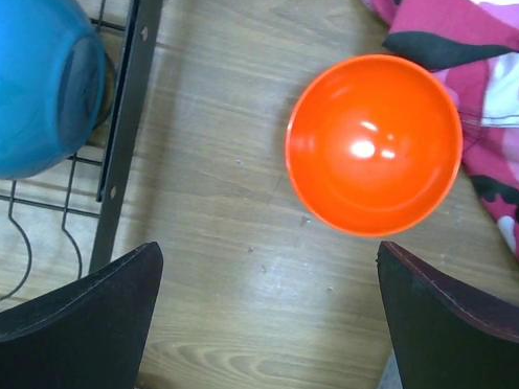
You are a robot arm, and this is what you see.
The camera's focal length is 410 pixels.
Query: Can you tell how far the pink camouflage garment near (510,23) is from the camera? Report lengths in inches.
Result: I'd say 10.0 inches.
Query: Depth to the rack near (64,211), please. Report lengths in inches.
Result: Depth: 11.7 inches.
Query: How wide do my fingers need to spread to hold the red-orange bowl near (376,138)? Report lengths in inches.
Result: 4.4 inches
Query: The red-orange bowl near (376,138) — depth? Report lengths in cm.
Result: About 28.0 centimetres from the camera.
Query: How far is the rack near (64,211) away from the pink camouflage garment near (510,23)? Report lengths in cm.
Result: It's about 32.7 centimetres.
